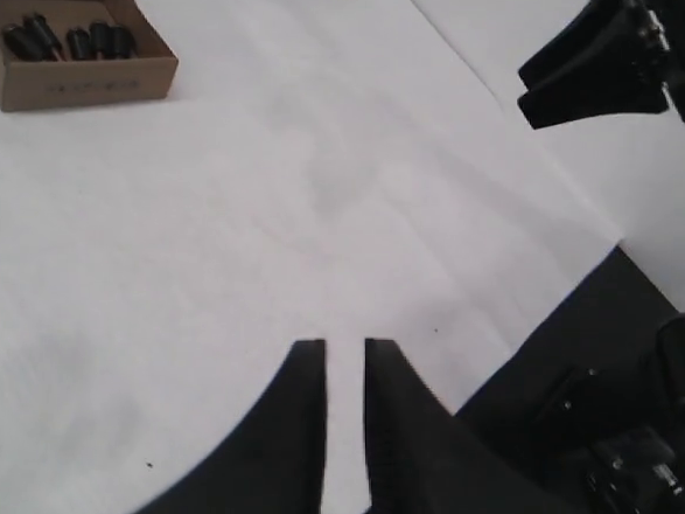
1. depth from camera for the spot at pixel [54, 303]
Reply in plain English.
The distance between the camera and the spot at pixel [54, 303] comes out to 16.4 in.
2. depth from camera for the spot at pixel [41, 76]
Reply in plain English.
The distance between the camera and the spot at pixel [41, 76] comes out to 18.4 in.
3. depth from camera for the spot at pixel [454, 354]
Reply in plain English.
The distance between the camera and the spot at pixel [454, 354] comes out to 22.8 in.
